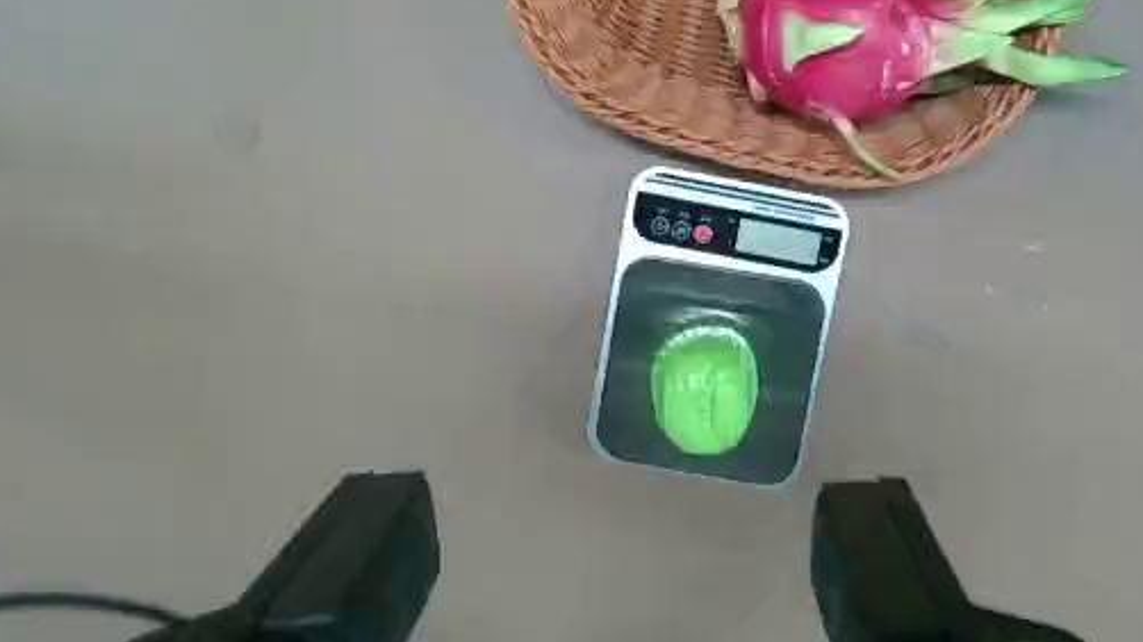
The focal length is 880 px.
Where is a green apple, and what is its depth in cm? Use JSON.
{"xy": [709, 392], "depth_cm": 51.7}
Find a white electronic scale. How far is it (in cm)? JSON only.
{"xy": [713, 326], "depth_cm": 59.1}
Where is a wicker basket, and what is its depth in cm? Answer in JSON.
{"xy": [568, 7], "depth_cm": 57.4}
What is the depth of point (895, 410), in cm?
62.0
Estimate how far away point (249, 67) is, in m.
0.60
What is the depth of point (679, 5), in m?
0.59
